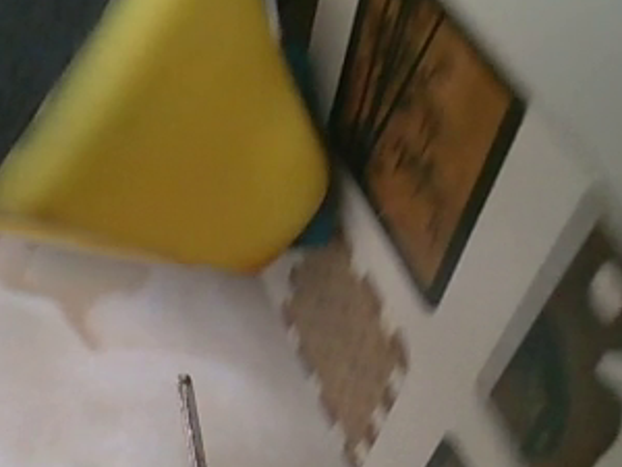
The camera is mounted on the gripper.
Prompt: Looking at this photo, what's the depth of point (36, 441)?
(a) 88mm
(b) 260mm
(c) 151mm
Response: (c)

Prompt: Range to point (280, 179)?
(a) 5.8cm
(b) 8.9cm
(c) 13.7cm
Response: (b)

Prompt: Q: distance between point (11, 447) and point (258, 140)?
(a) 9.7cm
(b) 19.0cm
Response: (a)

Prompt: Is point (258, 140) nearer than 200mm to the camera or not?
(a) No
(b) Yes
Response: (b)

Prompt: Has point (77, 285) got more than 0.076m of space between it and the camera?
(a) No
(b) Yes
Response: (b)

